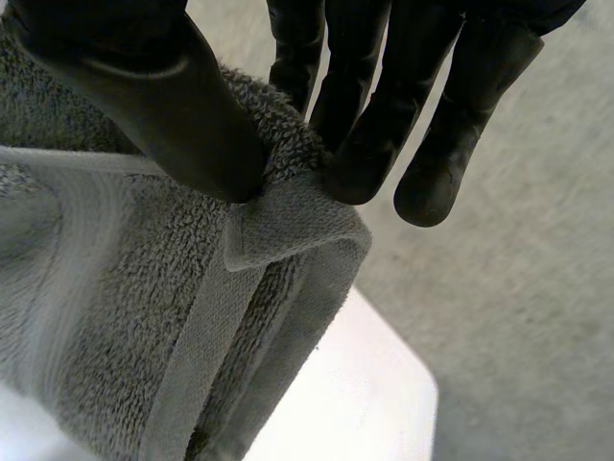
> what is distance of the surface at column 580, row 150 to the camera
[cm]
57.5 centimetres
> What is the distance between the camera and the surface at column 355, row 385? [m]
0.548 metres
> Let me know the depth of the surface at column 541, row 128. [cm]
58.9 centimetres
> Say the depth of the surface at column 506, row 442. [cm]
71.6 centimetres
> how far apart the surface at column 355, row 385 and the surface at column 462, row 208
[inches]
13.8 inches
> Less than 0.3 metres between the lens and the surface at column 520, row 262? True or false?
false
